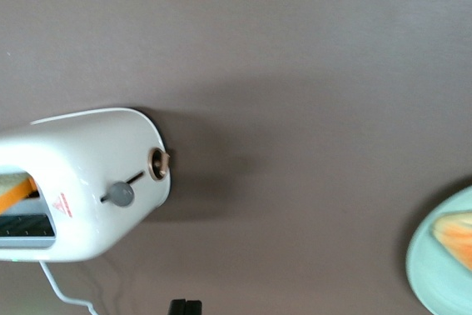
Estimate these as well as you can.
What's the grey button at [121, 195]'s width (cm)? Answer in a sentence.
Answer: Side to side, the width of the grey button at [121, 195] is about 2.2 cm.
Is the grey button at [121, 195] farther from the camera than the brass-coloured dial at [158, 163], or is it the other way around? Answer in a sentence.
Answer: In terms of distance to the camera, between the grey button at [121, 195] and the brass-coloured dial at [158, 163] the larger belongs to the brass-coloured dial.
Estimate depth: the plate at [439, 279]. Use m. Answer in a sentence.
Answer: From the lens, the plate at [439, 279] is about 0.358 m away.
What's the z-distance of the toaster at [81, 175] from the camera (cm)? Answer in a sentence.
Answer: The distance from the camera to the toaster at [81, 175] is 27.3 cm.
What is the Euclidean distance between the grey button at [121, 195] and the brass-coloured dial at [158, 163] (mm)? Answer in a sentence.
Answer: The estimated distance from the brass-coloured dial at [158, 163] to the grey button at [121, 195] is 98 mm.
